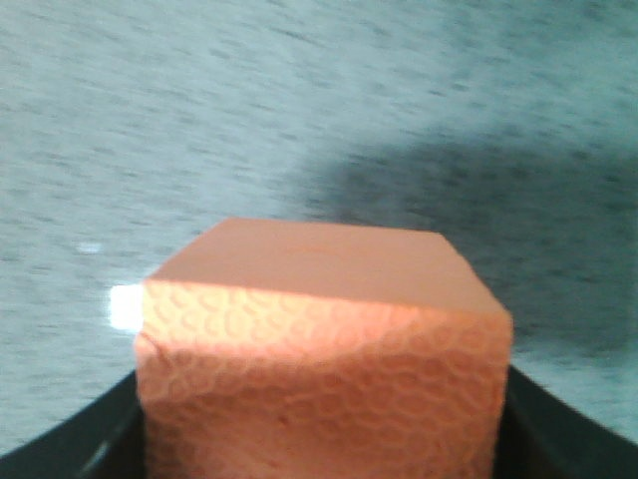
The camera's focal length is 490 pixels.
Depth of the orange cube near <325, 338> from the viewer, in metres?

about 0.080m

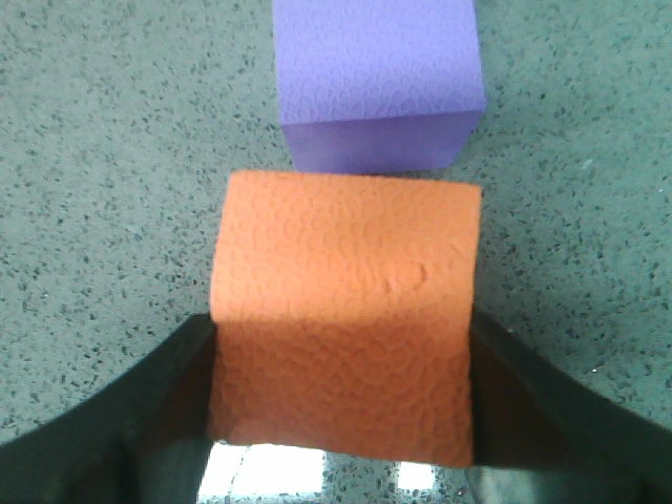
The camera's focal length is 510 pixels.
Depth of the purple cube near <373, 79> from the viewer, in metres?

about 0.150m

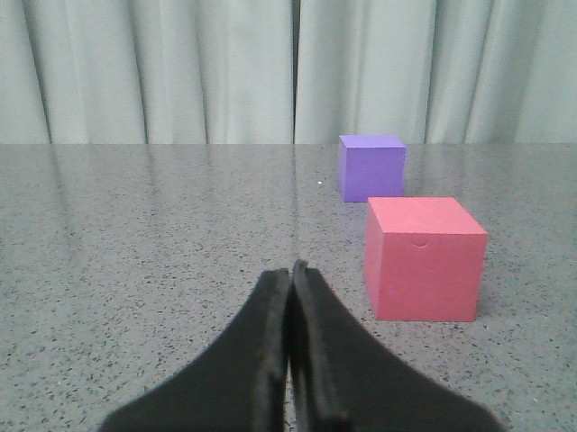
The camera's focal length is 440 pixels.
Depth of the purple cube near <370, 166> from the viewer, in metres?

about 0.451m

